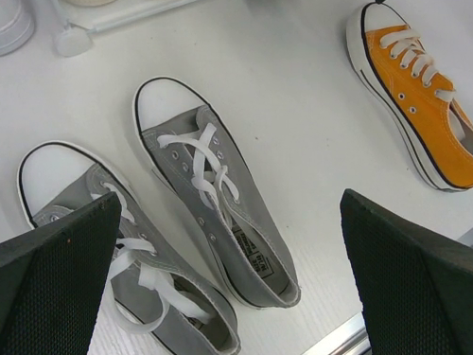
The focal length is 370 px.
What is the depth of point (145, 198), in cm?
37.3
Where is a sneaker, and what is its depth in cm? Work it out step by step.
Location: (451, 157)
Endpoints: (392, 117), (449, 80)
Span in pixels = sqrt((449 - 392)^2 + (117 - 80)^2) = 68 px
Real span ≈ 7.1 cm
Distance from the camera = focal length * real span / span in pixels = 370 * 7.1 / 68 = 38.6 cm
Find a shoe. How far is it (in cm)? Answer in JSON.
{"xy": [174, 304], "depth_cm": 28.3}
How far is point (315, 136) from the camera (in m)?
0.424
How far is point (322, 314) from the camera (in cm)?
36.0
